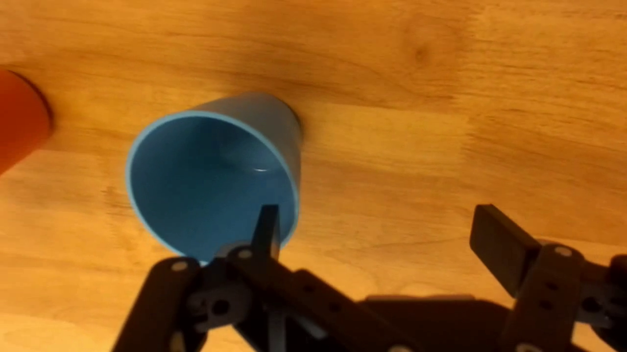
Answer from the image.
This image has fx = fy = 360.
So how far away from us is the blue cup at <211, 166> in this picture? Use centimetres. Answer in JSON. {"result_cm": 21.4}
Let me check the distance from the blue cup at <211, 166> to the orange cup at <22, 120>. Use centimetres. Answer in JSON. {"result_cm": 12.2}
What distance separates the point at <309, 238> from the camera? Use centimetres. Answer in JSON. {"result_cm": 26.5}
